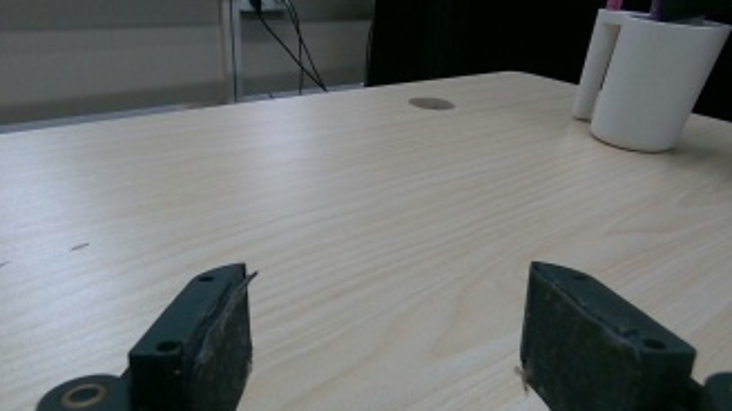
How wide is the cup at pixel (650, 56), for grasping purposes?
4.1 inches

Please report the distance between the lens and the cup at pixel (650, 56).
14.4 inches

